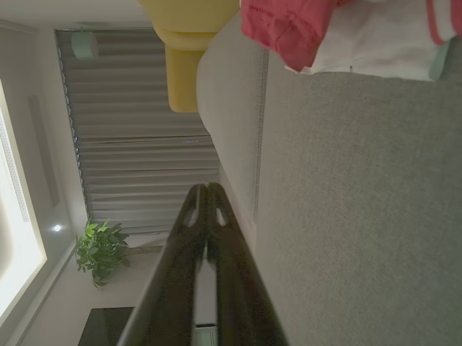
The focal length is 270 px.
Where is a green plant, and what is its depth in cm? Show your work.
Location: (102, 245)
Edges: (101, 226), (103, 285)
Size in pixels = sqrt((103 - 101)**2 + (285 - 226)**2) = 59 px
True size ~ 72.7 cm
Distance = focal length * true size / size in pixels = 270 * 72.7 / 59 = 332.7 cm
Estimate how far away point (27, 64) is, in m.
3.127
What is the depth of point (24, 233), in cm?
319.7
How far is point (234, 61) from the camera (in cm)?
68.7
